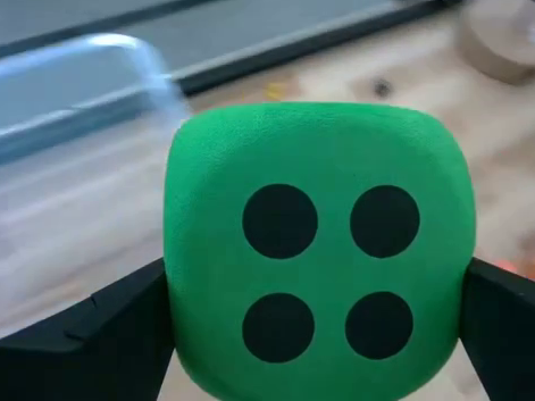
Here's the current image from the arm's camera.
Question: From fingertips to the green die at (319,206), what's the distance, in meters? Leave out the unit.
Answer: 0.033

